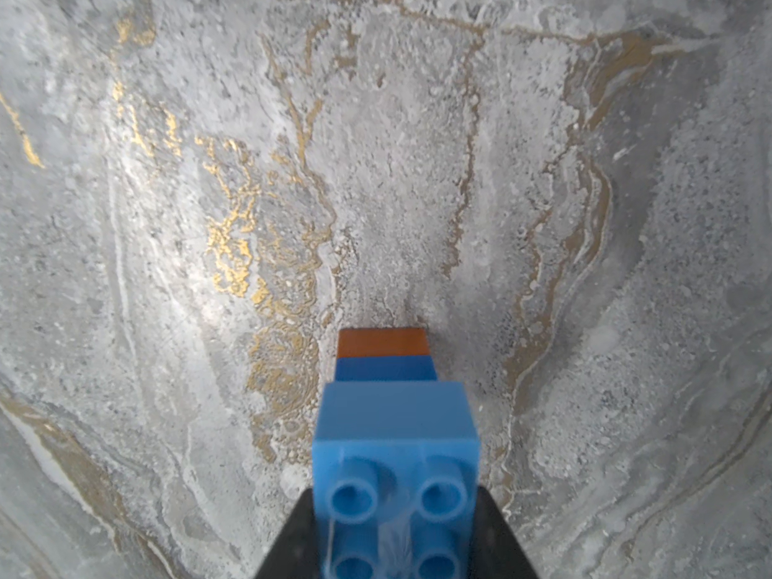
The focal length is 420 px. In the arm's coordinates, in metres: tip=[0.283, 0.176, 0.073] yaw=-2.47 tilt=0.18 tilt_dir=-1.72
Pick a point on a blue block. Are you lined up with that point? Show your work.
Blue block: pixel (398, 436)
Going straight down, the gripper lands at: (401, 513)
Error right in the picture ~ -0.001 m
Error up in the picture ~ 0.026 m
Picture right, in the arm's axes = (cos(yaw), sin(yaw)) = (cos(-2.47), sin(-2.47)) = (-0.783, -0.622)
Picture up, in the arm's axes = (-sin(yaw), cos(yaw)) = (0.622, -0.783)
Move = error right * picture right + error up * picture up = -0.001 * (-0.783, -0.622) + 0.026 * (0.622, -0.783) = (0.017, -0.020) m
New position = tip + move = (0.283, 0.176) + (0.017, -0.020) = (0.300, 0.156) m
Distance to move = sqrt(0.017**2 + (-0.020)**2) = 0.026 m
Lined up (within 0.02 m)? 0.026 >= 0.02, so no
